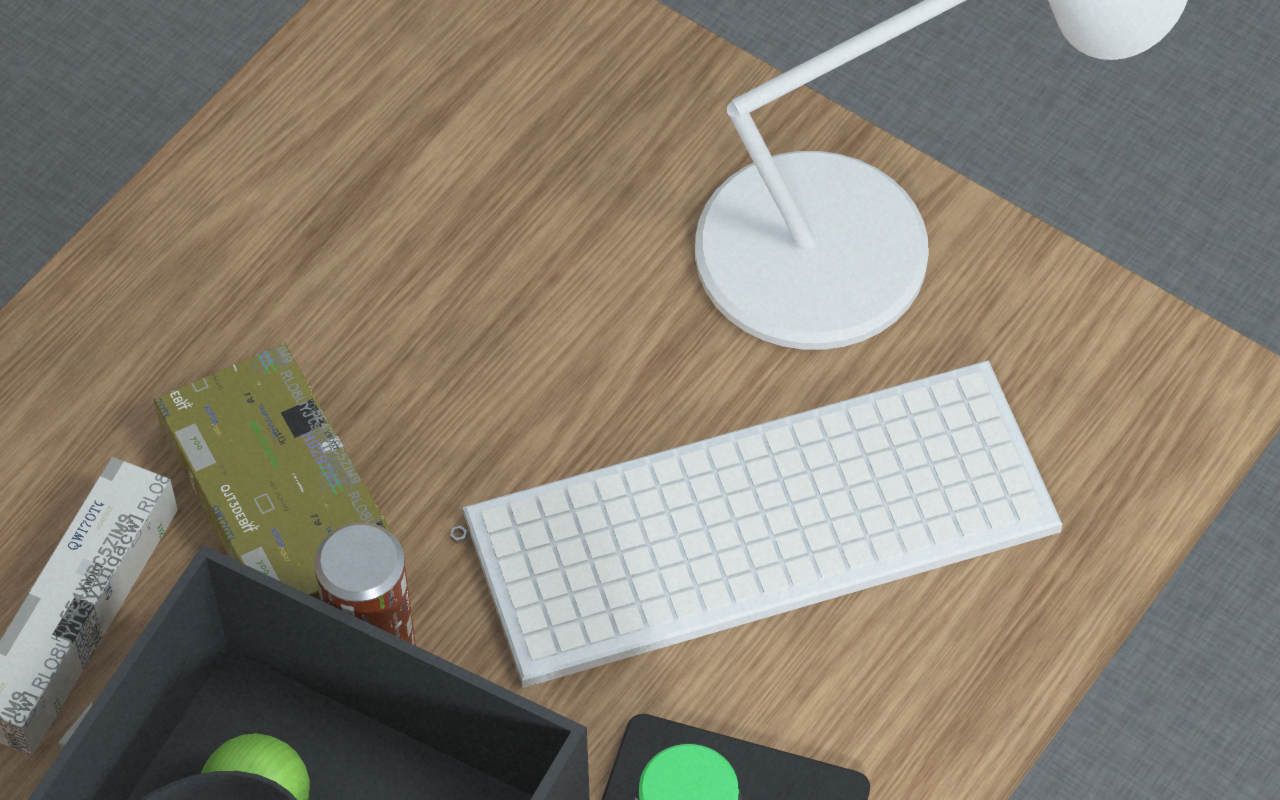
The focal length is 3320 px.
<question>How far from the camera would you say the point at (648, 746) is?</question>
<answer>2.03 meters</answer>
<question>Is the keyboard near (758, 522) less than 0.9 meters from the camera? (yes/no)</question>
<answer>No</answer>
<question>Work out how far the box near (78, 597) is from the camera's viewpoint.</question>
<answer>2.05 meters</answer>
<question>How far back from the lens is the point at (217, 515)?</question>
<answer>2.09 meters</answer>
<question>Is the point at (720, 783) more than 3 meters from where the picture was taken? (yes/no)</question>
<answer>No</answer>
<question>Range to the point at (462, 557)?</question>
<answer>2.11 meters</answer>
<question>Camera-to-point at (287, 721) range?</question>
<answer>2.05 meters</answer>
